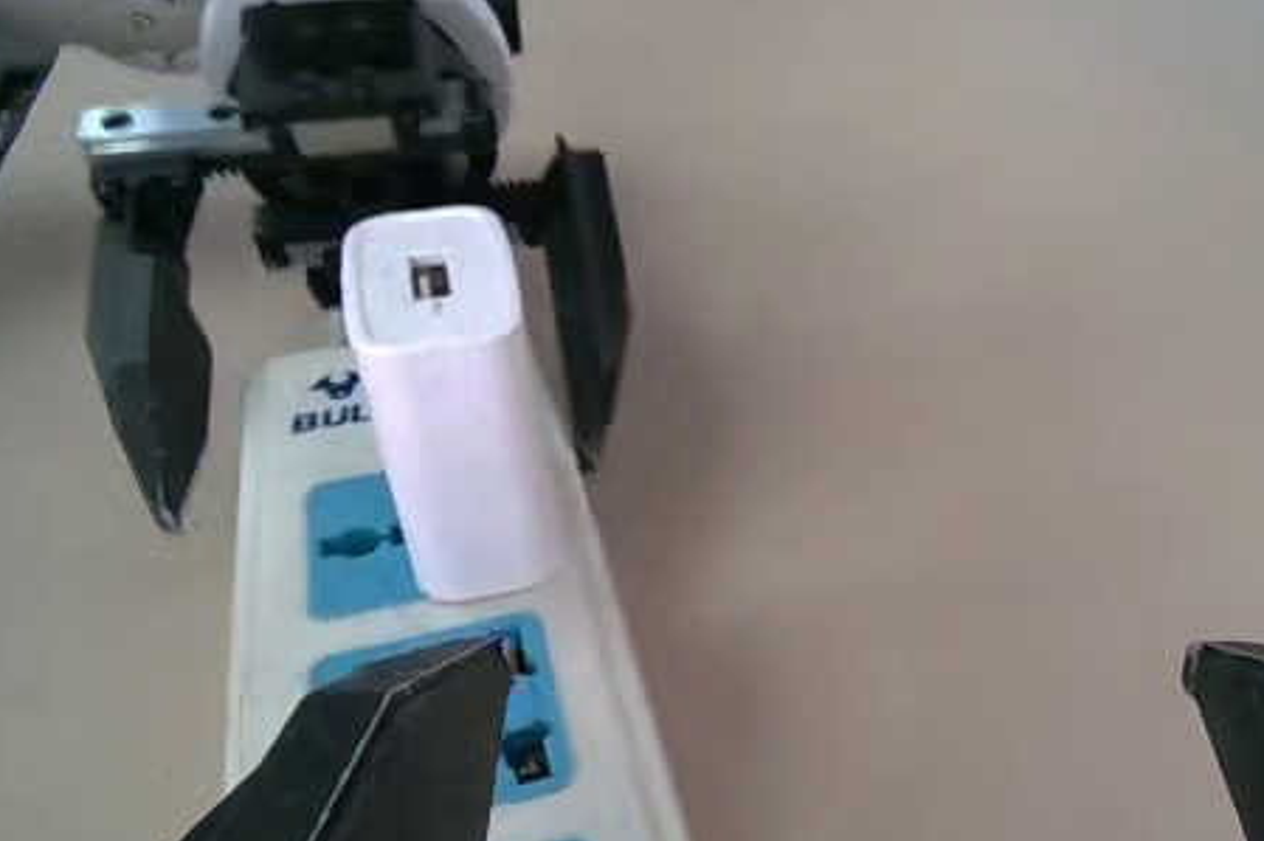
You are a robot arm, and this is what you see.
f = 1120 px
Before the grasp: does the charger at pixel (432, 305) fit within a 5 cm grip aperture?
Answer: yes
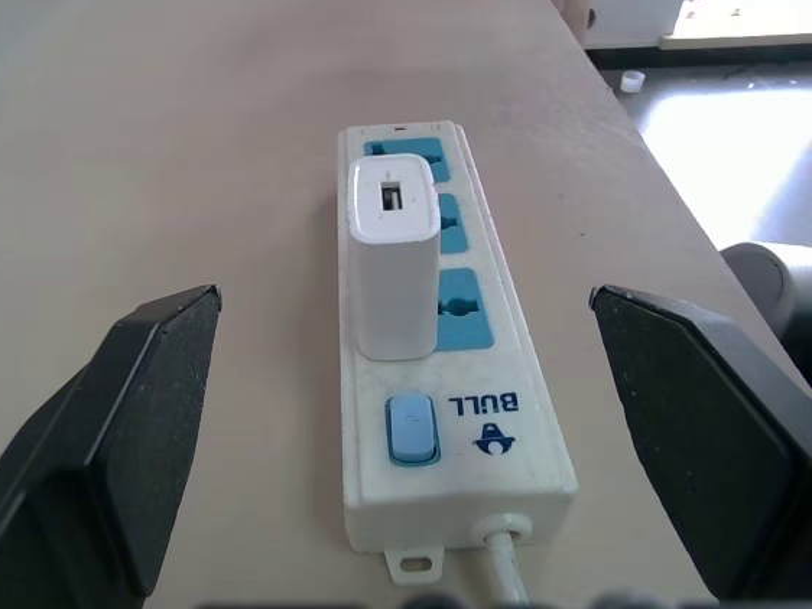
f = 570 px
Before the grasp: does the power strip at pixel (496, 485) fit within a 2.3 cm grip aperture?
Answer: no
